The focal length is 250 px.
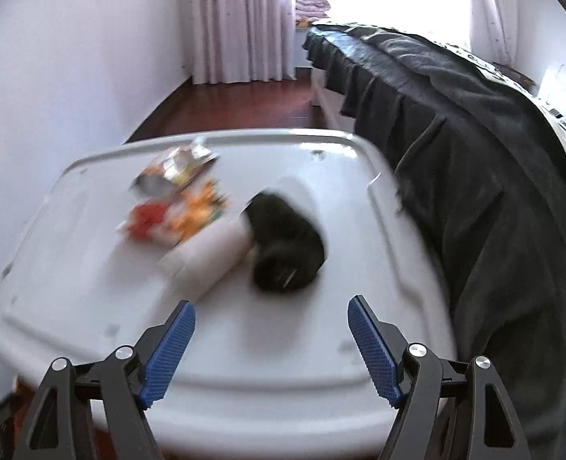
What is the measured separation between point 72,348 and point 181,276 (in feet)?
0.53

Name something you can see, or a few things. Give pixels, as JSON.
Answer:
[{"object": "dark blanket", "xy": [491, 153]}]

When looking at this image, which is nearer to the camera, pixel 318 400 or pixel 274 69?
pixel 318 400

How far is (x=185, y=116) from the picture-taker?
134.6 centimetres

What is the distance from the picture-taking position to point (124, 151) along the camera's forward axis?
38.6cm

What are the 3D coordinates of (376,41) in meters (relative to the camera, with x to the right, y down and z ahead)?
(0.220, -0.434, 0.418)

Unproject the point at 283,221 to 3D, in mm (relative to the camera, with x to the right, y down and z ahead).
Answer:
(0, -8, 222)

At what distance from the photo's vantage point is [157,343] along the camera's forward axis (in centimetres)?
7.3

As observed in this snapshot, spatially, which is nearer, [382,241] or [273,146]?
[382,241]

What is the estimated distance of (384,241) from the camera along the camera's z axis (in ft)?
0.85

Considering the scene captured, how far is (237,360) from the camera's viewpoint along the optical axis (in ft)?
0.58

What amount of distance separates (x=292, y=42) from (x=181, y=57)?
860 mm

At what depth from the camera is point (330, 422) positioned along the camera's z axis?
14.3 centimetres

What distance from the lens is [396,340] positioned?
0.253 feet

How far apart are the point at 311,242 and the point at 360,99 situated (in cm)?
41.5

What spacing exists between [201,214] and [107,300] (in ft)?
0.46

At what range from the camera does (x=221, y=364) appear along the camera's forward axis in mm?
174

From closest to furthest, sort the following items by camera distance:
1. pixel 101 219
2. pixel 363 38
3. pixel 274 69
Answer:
pixel 101 219 < pixel 363 38 < pixel 274 69
